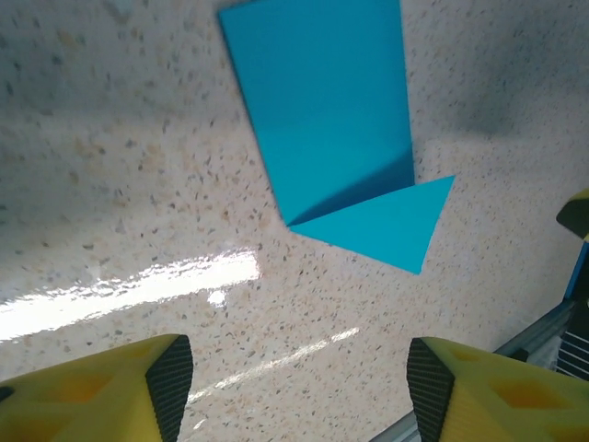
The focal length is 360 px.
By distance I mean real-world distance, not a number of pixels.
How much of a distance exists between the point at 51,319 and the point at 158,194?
55 millimetres

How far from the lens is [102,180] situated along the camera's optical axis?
117 mm

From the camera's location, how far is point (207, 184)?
0.461ft

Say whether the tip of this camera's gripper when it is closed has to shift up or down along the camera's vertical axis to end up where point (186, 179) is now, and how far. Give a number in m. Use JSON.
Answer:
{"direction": "up", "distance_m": 0.050}

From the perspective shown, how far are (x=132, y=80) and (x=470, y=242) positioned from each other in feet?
0.920

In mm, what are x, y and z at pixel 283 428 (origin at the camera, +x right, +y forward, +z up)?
(-7, 220, -129)

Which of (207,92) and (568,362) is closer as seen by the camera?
(207,92)

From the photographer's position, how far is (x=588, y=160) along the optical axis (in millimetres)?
433

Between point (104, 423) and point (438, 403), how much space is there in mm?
63

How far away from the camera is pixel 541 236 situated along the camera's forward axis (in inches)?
16.20

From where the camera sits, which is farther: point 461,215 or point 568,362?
point 568,362

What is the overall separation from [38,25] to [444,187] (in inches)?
7.74

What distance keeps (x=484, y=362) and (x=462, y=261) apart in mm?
251

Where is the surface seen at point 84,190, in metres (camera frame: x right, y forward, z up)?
(-0.068, 0.115, 0.010)

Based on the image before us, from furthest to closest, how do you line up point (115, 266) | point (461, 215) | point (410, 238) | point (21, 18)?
1. point (461, 215)
2. point (410, 238)
3. point (115, 266)
4. point (21, 18)

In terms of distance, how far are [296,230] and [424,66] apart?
117 mm

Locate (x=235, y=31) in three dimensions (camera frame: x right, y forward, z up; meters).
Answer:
(-0.021, 0.128, 0.068)

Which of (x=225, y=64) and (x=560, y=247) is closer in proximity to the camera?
(x=225, y=64)

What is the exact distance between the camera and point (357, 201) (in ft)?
0.641

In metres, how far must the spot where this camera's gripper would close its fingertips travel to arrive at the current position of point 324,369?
0.148

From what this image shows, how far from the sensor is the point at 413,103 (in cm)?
20.1

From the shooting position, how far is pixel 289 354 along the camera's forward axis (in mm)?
201

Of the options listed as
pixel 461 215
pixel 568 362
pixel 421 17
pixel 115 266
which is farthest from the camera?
pixel 568 362

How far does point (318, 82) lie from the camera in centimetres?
15.7

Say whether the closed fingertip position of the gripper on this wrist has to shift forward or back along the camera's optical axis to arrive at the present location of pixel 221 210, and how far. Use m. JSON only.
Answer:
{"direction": "forward", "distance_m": 0.055}

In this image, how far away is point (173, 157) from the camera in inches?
5.08

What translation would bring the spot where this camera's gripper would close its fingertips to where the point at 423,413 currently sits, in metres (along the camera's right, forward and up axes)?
(0.029, -0.011, -0.011)
